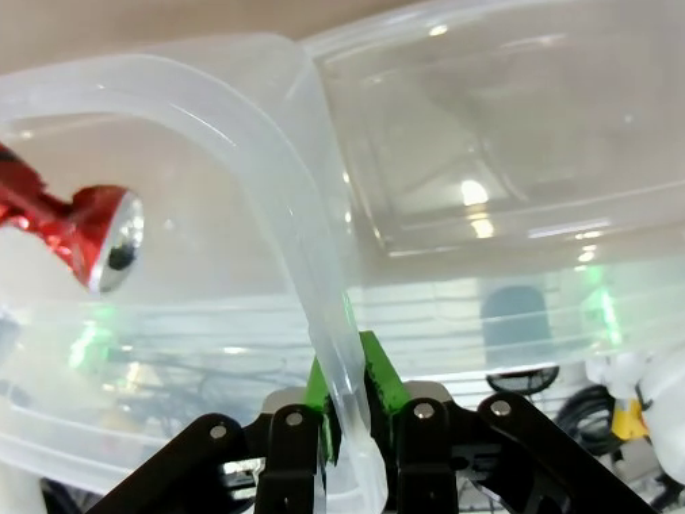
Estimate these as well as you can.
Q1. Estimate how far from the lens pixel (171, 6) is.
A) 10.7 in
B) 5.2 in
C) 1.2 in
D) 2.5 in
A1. A) 10.7 in

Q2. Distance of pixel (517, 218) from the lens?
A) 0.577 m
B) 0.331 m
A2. B) 0.331 m

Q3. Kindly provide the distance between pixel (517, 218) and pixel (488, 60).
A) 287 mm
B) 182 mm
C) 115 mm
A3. C) 115 mm

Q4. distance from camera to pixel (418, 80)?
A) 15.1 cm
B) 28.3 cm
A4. B) 28.3 cm

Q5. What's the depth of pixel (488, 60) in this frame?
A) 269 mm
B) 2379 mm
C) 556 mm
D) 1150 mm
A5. A) 269 mm

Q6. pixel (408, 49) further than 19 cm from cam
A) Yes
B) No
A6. A) Yes

